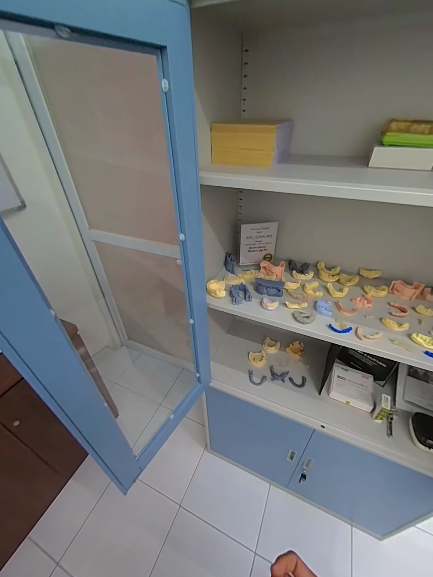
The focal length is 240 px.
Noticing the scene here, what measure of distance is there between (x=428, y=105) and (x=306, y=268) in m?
0.526

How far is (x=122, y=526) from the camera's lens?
3.857 feet

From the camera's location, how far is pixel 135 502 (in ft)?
3.999

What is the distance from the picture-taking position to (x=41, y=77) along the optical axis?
3.365 ft

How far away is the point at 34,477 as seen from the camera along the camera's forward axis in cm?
114.1

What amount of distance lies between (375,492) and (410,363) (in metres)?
0.893

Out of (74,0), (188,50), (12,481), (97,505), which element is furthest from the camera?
(97,505)

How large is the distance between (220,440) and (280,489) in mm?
362

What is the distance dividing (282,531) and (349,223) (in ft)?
4.613

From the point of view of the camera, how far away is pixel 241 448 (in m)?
1.296

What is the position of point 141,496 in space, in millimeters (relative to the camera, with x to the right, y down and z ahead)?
(-379, 1060, 1238)

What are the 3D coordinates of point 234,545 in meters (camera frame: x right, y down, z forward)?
(0.082, 1.149, 1.088)

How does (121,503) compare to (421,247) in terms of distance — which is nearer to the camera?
(421,247)

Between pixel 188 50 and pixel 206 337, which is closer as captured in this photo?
pixel 188 50

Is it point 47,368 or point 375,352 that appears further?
point 375,352

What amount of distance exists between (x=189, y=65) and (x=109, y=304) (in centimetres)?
164.8

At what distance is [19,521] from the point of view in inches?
44.04

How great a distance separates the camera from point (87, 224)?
1398mm

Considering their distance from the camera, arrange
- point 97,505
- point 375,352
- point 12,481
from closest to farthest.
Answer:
point 375,352
point 12,481
point 97,505

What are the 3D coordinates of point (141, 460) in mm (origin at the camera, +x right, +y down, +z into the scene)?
(-227, 522, 738)

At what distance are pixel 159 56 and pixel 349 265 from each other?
2.534ft

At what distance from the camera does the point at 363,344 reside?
2.012 ft

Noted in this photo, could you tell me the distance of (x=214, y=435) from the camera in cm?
133.9
